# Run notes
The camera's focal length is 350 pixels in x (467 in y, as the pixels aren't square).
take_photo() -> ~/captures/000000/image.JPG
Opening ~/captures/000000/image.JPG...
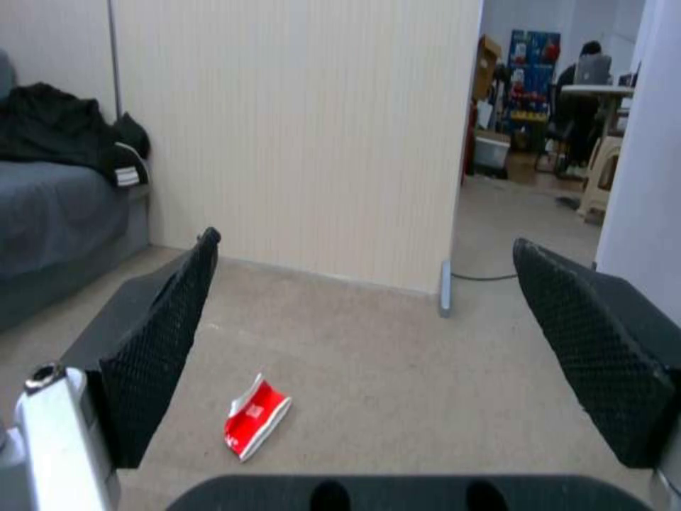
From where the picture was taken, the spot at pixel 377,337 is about 107.0 centimeters away.
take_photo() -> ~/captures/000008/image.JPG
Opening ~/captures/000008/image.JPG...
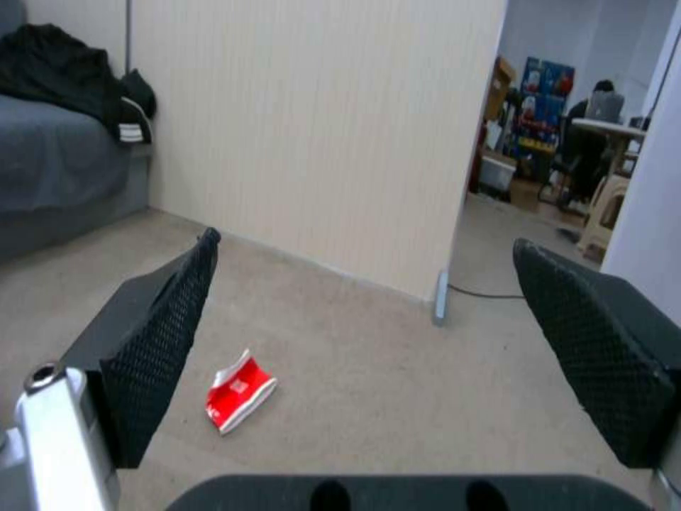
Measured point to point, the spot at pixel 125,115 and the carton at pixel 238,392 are 95.2 centimeters apart.
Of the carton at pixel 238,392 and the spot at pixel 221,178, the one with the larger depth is the spot at pixel 221,178.
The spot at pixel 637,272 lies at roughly 108.0 centimeters from the camera.
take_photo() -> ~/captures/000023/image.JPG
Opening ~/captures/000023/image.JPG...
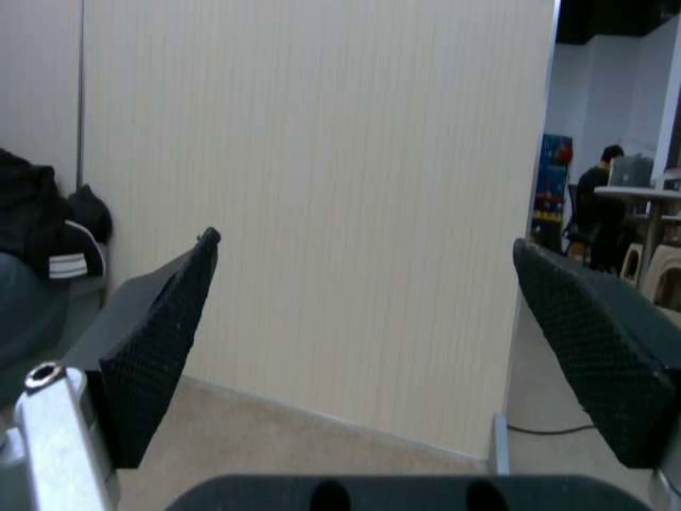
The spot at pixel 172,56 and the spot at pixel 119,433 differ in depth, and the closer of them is the spot at pixel 119,433.
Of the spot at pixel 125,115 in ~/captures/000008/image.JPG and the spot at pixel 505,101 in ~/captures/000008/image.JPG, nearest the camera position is the spot at pixel 125,115 in ~/captures/000008/image.JPG.
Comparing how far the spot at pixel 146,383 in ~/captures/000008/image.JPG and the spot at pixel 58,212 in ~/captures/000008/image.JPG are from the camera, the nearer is the spot at pixel 146,383 in ~/captures/000008/image.JPG.
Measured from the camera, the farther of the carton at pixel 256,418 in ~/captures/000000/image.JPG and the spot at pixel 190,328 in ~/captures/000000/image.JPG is the carton at pixel 256,418 in ~/captures/000000/image.JPG.
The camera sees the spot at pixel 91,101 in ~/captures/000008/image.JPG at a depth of 114.3 centimeters.
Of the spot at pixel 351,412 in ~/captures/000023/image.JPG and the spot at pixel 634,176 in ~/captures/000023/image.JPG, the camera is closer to the spot at pixel 351,412 in ~/captures/000023/image.JPG.
